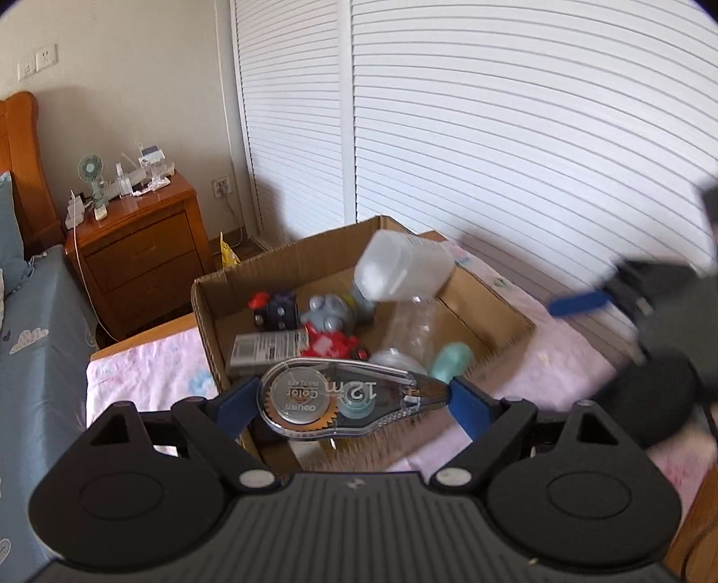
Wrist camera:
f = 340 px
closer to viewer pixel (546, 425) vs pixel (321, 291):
pixel (546, 425)
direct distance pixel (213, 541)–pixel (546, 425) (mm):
88
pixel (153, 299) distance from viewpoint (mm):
1009
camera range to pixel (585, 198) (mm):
377
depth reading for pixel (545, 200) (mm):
431
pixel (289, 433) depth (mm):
130
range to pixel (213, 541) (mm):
40
